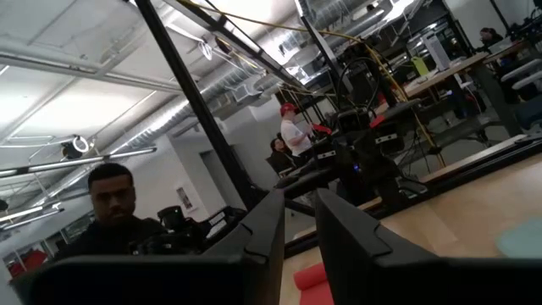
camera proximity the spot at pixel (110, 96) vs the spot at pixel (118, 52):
The spot at pixel (118, 52).
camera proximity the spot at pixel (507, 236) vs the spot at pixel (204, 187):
The spot at pixel (507, 236).
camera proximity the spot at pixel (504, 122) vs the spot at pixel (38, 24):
The spot at pixel (38, 24).
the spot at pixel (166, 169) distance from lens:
13.6 ft.
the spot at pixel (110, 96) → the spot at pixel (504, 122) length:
14.6 ft.
